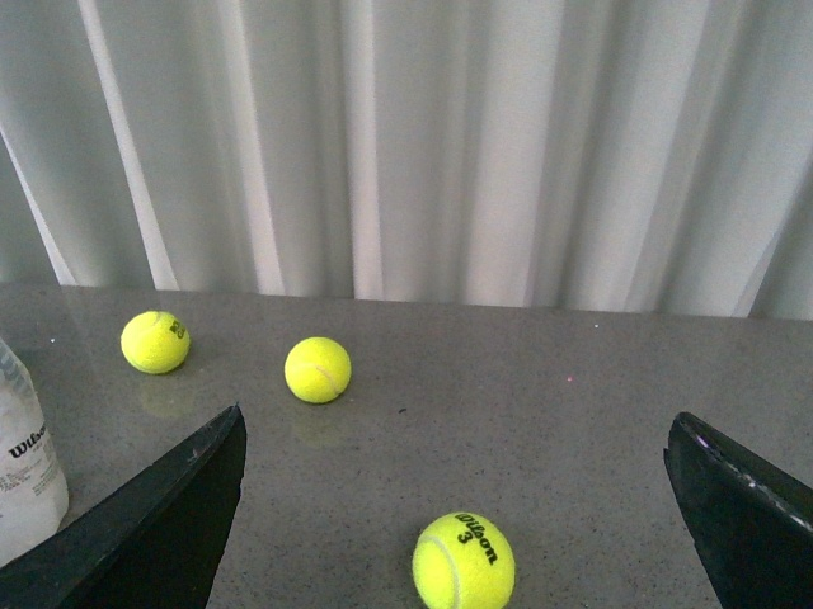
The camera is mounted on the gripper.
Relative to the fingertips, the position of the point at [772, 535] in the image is lower.
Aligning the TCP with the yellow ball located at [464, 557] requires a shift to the right.
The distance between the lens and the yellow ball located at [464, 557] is 12.6 inches.
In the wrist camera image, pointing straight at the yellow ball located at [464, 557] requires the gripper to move down.
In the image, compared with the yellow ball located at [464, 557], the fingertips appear higher.
